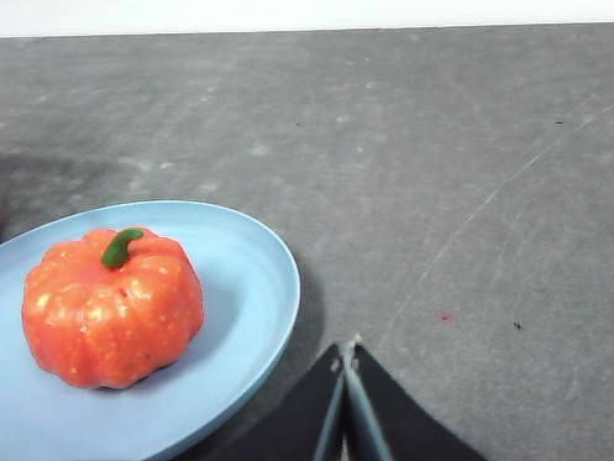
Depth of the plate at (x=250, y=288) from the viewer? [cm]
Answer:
32.0 centimeters.
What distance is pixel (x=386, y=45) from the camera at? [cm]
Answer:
67.0 centimeters.
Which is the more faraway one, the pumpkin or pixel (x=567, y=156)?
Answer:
Pixel (x=567, y=156).
